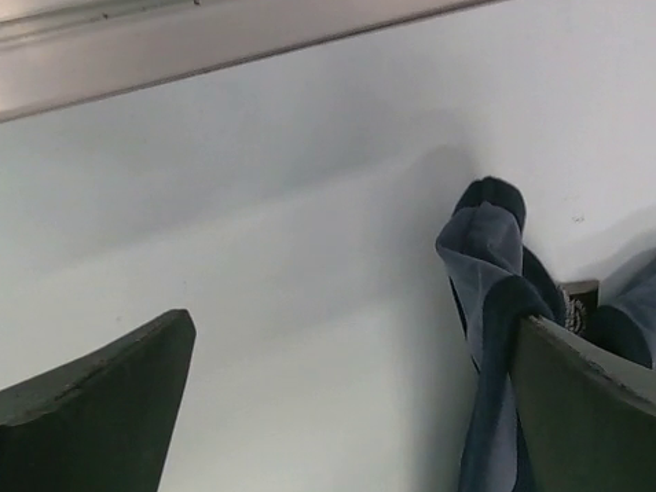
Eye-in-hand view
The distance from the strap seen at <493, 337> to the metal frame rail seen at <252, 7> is 13 cm.
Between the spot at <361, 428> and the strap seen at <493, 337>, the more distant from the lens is the spot at <361, 428>.
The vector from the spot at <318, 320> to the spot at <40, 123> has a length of 12 cm.
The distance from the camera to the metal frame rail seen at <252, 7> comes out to 18 cm.
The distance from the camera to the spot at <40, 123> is 17 cm.
